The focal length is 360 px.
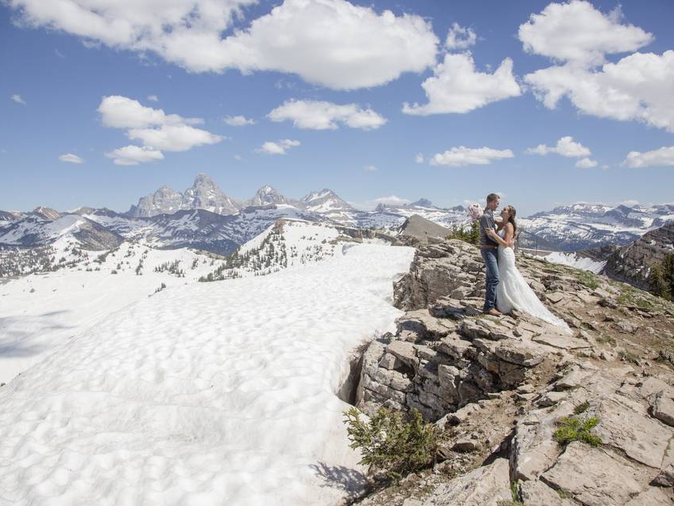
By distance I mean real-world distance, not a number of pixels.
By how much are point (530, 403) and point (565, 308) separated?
8022 millimetres

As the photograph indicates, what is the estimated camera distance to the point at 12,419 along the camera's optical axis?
11.5 metres

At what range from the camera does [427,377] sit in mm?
10122

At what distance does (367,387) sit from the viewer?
36.0ft

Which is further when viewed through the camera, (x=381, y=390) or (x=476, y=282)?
(x=476, y=282)

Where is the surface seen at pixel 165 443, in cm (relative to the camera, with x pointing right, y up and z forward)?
(-464, -519, 980)

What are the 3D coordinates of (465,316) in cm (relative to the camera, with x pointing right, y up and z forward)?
(430, -216, 1196)

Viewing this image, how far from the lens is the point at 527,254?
25.8 metres

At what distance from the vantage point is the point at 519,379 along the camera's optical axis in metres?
8.56

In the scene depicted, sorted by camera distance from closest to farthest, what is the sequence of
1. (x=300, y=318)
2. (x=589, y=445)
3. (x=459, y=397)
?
(x=589, y=445) → (x=459, y=397) → (x=300, y=318)

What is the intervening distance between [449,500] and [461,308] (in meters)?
8.26

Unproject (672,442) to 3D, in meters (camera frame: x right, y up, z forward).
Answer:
(5.34, -3.02, 5.61)

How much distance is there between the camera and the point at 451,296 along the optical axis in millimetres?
16345

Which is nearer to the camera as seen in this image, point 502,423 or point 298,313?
point 502,423

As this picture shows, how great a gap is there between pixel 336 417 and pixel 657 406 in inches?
285

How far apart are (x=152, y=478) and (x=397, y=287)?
18.5 meters

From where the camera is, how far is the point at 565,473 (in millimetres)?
5016

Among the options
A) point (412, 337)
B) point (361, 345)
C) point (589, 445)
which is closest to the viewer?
point (589, 445)

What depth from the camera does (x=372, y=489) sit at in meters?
7.82

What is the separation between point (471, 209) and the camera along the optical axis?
40.8 feet

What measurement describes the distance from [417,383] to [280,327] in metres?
8.17

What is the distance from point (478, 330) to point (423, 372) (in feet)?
6.44

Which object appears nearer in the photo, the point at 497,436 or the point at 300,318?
the point at 497,436
